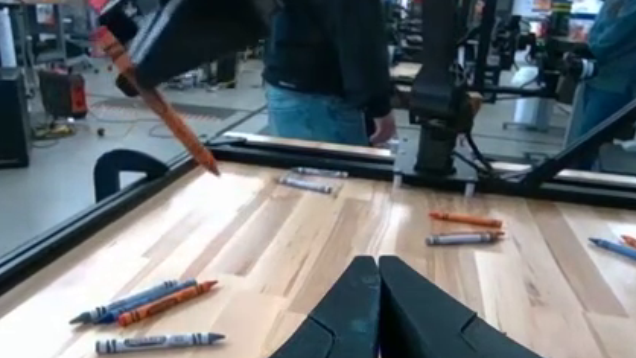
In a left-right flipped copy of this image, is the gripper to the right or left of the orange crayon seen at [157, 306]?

left

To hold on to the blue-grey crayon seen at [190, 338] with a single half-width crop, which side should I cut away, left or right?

right

